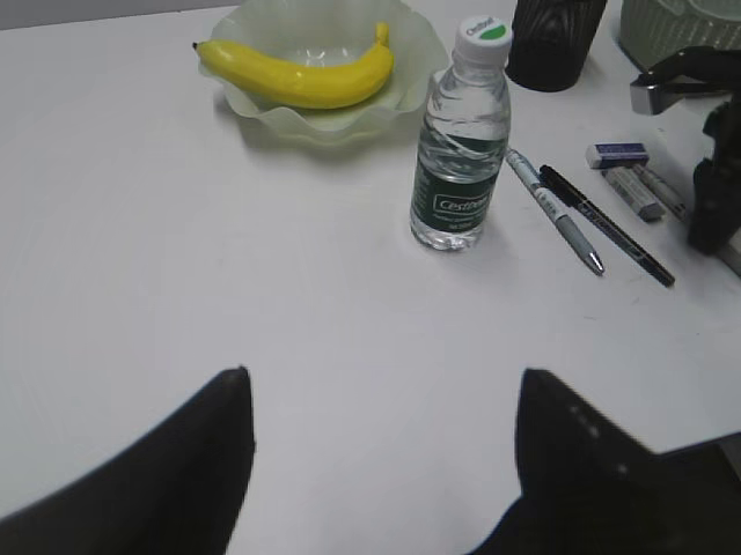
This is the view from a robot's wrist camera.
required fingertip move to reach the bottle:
Right: 2.1 inches, up: 0.6 inches, forward: 10.0 inches
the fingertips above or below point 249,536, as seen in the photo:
Above
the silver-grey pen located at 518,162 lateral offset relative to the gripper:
Right: 4.8 inches
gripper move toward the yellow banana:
Left: 3.2 inches, up: 1.4 inches, forward: 16.5 inches
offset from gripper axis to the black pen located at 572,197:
Right: 6.3 inches, down: 2.0 inches
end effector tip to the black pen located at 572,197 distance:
15.5 inches
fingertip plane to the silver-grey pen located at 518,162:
15.4 inches
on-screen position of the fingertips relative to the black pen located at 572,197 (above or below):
Below
